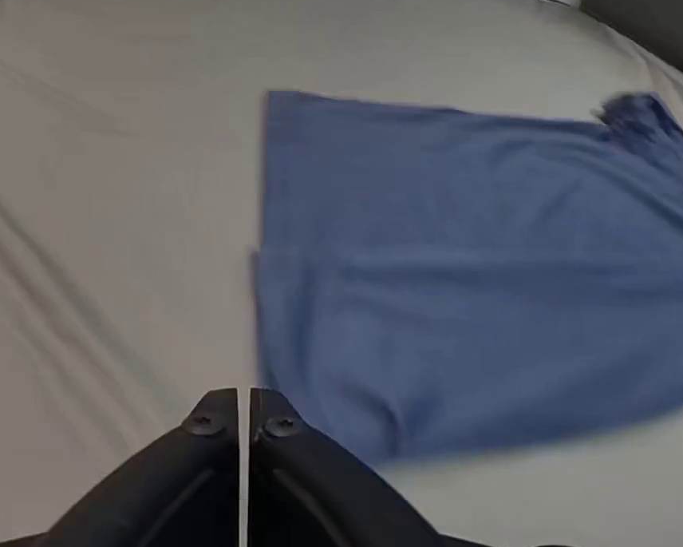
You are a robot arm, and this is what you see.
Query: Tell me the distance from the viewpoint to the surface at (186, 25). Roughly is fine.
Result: 58cm.
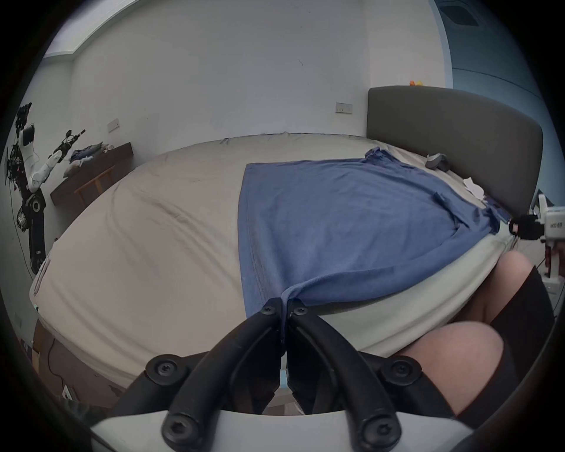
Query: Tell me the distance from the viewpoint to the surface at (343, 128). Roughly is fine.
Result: 131cm.
